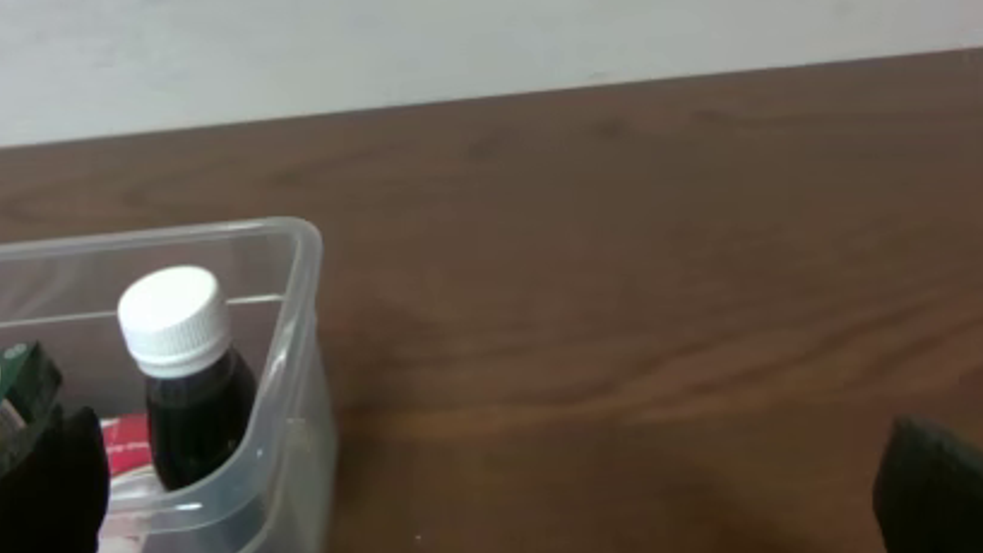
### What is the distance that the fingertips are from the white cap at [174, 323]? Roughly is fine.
~15 cm

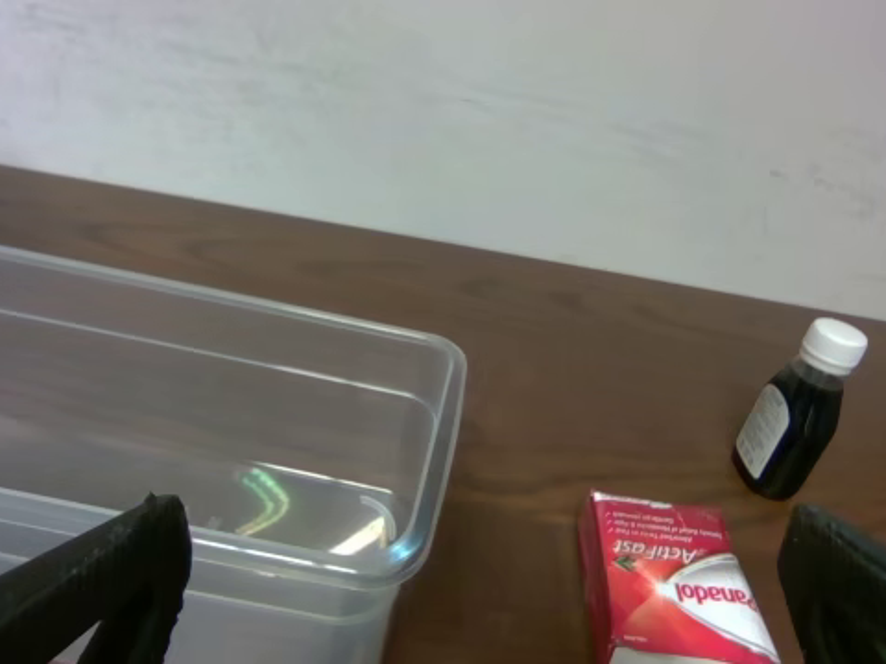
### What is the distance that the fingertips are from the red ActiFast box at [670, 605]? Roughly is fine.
~19 cm

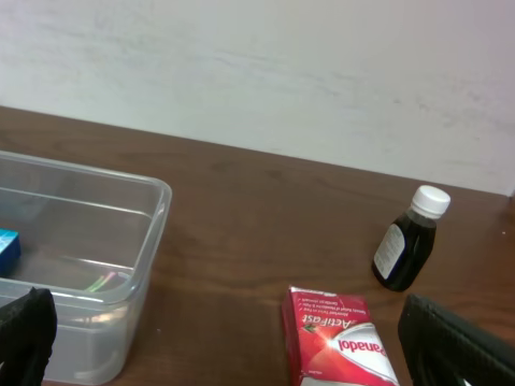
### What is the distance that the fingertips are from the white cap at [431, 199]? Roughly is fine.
~30 cm

